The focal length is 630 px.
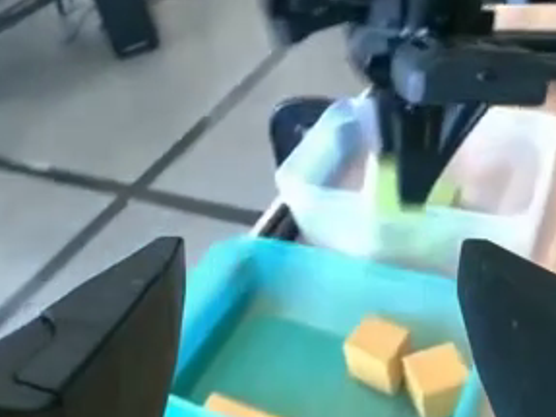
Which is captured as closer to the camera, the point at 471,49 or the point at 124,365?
the point at 124,365

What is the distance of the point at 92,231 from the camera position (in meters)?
2.186

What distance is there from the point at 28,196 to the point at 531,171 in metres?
2.315

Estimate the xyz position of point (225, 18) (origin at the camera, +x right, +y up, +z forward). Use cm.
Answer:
(-30.9, 112.2, 363.0)

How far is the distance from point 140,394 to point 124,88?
321.4 cm

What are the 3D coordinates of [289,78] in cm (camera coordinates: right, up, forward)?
(5.2, 59.0, 280.7)

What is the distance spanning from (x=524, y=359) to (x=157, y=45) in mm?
3620

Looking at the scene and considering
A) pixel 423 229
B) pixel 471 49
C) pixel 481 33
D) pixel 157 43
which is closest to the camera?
pixel 471 49

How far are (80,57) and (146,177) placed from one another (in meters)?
1.582

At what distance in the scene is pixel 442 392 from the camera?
349 millimetres

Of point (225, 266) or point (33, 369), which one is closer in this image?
point (33, 369)

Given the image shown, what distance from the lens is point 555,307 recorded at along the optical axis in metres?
0.081

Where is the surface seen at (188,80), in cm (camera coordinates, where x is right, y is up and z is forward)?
(-43.7, 62.9, 303.7)

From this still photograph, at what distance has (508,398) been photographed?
0.302ft

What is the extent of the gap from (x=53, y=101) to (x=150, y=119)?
0.731m

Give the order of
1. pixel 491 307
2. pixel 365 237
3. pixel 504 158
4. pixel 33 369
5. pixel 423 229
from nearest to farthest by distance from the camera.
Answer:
pixel 33 369, pixel 491 307, pixel 423 229, pixel 365 237, pixel 504 158

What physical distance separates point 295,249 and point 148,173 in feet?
6.828

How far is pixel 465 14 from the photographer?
0.286m

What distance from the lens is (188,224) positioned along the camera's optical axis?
6.897 ft

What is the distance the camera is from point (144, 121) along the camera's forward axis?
279.1 centimetres

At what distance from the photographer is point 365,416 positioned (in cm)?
37.8

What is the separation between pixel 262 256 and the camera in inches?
16.95
